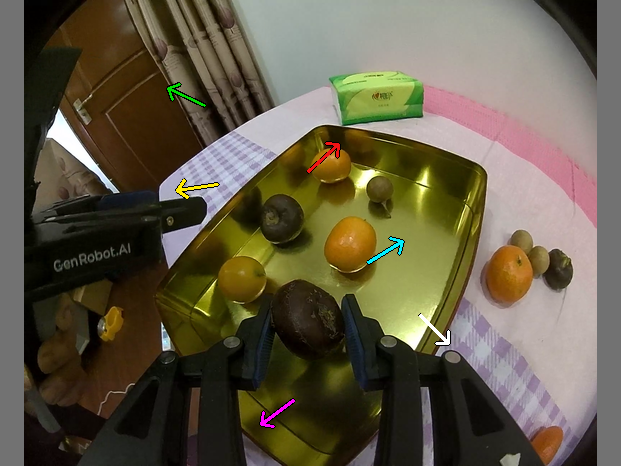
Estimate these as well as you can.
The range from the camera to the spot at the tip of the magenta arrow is 0.112 m.
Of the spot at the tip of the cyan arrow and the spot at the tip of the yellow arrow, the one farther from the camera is the spot at the tip of the yellow arrow.
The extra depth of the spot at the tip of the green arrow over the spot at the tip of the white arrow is 0.605 m.
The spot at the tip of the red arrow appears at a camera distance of 0.218 m.
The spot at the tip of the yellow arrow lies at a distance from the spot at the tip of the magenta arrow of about 0.359 m.
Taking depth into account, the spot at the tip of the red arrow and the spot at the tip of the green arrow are 1.107 m apart.
